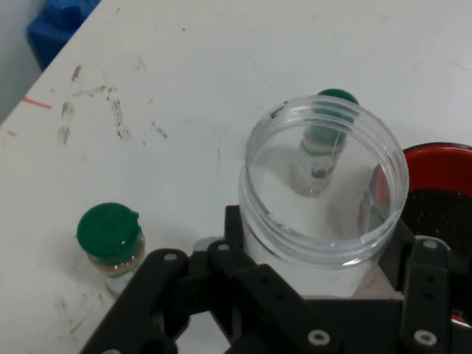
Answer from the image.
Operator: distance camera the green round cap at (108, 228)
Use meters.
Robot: 0.275 m.
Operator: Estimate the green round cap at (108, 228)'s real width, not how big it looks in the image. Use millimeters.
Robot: 37 mm.
